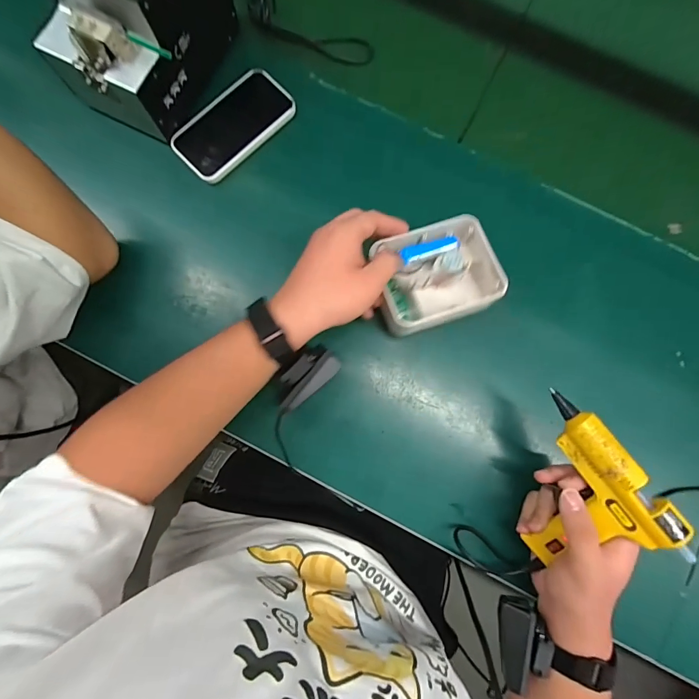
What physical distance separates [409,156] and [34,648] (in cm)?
53.6

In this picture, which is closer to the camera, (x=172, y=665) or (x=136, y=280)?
(x=172, y=665)

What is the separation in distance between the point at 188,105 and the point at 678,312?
0.631m

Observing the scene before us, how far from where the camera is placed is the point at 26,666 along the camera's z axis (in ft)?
0.588

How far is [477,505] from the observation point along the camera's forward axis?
40.1 cm

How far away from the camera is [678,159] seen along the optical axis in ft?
1.609

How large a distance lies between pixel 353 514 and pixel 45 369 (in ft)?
1.638

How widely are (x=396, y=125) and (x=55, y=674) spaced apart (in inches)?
22.05

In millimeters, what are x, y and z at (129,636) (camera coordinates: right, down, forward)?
(-127, 165, 212)

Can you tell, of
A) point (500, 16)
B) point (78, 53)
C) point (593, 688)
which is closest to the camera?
point (593, 688)

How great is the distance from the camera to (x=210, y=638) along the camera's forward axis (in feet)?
0.753

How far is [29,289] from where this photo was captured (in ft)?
1.046

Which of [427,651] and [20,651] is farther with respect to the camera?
[427,651]

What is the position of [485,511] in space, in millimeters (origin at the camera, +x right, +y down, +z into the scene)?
(148, 175, 397)

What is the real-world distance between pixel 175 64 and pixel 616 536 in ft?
2.091

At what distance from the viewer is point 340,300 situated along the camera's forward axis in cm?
32.4

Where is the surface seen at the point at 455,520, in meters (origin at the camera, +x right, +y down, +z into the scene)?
(0.115, 0.185, 0.397)

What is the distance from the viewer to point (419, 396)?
0.419 metres

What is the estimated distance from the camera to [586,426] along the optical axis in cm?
31.6

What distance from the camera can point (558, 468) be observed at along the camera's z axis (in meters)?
0.351

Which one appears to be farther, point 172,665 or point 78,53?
point 78,53

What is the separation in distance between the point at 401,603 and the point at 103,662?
1.083ft

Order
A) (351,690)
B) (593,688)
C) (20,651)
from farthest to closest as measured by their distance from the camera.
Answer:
(593,688) > (351,690) > (20,651)
